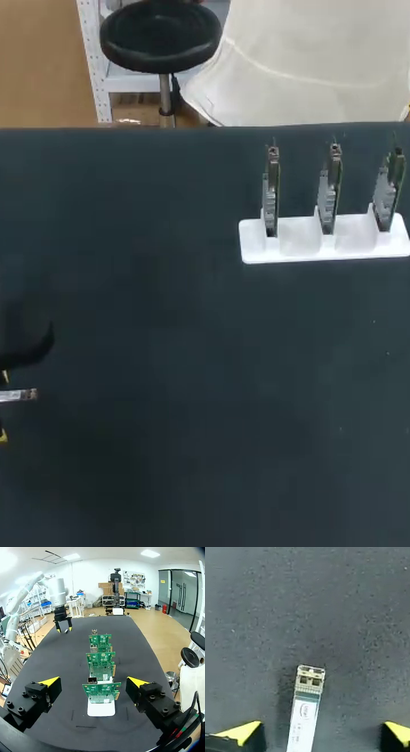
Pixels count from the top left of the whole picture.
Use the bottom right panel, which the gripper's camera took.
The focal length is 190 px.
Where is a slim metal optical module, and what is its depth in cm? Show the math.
Position in the image: (304, 726)
Edges: (290, 712), (317, 717)
Apparent size = √((317 - 290)² + (717 - 712)²) = 27 px
Actual size ≈ 1.4 cm
Depth = focal length × actual size / apparent size = 190 × 1.4 / 27 = 9.9 cm
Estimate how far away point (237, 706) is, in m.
0.10
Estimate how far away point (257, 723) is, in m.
0.10
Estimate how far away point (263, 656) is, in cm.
9.5
